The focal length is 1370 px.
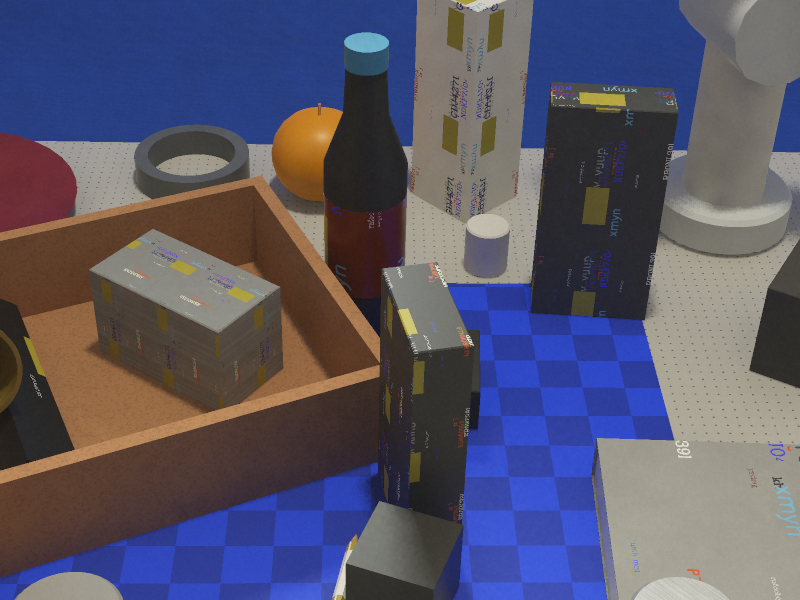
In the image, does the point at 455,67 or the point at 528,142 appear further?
the point at 528,142

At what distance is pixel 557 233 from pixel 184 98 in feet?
1.59

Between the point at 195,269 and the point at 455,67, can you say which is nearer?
the point at 195,269

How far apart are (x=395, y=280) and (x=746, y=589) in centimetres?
27.2

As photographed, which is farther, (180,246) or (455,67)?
(455,67)

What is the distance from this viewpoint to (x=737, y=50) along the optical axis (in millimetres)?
1013

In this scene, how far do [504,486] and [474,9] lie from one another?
373 millimetres

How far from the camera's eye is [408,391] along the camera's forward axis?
77.7 cm

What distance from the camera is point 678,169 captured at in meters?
1.17

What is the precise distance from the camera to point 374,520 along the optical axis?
0.81 meters

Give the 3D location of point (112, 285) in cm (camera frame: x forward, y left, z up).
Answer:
(95.3, 20.1, 1.0)

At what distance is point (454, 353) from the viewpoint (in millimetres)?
756

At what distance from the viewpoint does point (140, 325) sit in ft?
3.14

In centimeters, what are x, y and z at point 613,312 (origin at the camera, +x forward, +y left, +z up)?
(105.2, -16.5, -1.0)

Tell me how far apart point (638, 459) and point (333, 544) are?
0.20m

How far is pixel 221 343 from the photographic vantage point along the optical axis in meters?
0.91

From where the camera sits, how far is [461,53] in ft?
3.53

